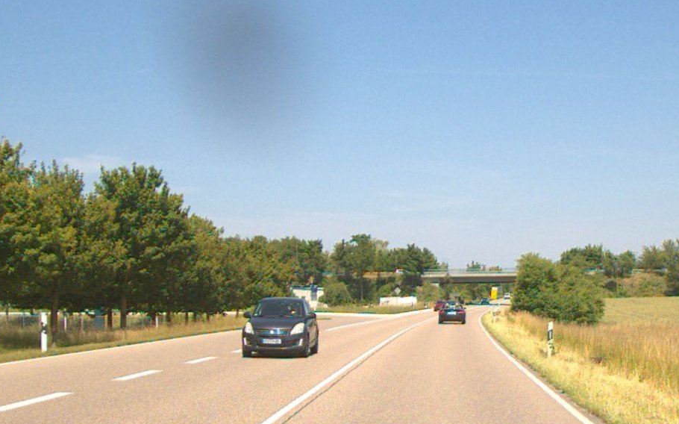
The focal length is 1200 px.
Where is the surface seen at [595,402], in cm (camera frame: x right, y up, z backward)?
(360, -254, -1659)

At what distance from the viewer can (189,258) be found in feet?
198

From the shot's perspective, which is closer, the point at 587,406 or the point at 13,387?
the point at 587,406

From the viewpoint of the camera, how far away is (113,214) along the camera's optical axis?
4966cm

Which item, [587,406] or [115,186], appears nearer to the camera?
[587,406]

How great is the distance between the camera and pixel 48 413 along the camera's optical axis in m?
16.0

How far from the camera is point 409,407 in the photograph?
1696cm

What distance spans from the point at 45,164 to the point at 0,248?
451 inches

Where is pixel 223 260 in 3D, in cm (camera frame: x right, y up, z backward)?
(-748, -306, -7952)

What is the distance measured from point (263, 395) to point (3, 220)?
2096 cm

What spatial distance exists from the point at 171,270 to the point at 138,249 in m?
1.87

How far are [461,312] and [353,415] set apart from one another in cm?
6183

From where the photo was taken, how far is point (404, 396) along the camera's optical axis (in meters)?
18.9

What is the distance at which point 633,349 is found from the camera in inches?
1047

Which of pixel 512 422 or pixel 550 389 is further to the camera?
pixel 550 389

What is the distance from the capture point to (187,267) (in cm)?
5993

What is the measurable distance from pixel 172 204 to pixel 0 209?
20697mm

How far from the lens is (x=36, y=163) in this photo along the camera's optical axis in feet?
134

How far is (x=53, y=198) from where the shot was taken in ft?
134

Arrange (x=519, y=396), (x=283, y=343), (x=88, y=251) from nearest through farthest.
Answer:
(x=519, y=396)
(x=283, y=343)
(x=88, y=251)

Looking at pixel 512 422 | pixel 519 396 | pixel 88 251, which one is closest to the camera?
pixel 512 422

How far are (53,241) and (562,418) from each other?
27448 millimetres

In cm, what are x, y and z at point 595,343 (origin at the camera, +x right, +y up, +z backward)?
(739, -358, -3417)
